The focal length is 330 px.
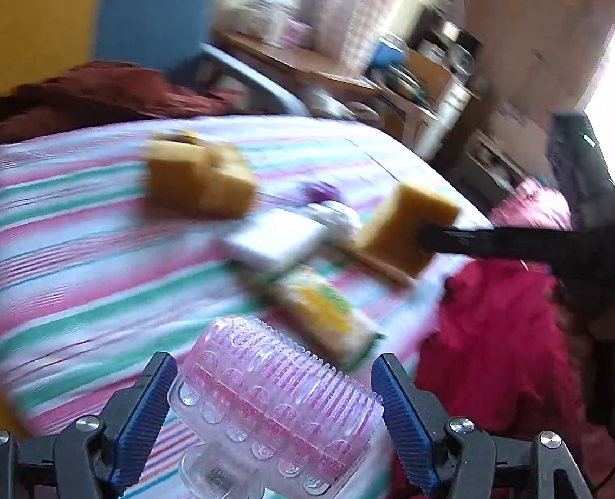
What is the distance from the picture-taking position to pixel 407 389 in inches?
3.64

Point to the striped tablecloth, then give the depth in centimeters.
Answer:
(69,257), 23.2 centimeters

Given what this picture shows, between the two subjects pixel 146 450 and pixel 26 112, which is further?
pixel 26 112

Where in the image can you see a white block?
(276, 243)

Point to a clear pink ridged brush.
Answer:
(276, 408)

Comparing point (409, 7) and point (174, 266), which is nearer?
point (174, 266)

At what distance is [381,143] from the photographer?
2.475 feet

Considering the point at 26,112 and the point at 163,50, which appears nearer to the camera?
the point at 26,112

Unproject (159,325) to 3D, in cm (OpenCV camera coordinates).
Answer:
(-11.1, 5.7, 23.0)

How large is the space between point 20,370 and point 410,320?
0.36 metres

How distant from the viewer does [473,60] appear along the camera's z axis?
2.14 metres

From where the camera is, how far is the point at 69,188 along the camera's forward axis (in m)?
0.29

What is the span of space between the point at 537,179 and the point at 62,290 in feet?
10.41

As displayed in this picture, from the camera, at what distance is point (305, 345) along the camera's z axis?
0.27 metres

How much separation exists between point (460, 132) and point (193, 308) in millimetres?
2775

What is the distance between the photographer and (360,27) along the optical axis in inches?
52.38

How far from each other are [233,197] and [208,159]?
4.9 cm

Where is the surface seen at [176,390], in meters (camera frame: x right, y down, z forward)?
(-0.044, 0.048, 0.099)

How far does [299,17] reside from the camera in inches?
52.55

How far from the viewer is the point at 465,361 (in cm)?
31.3
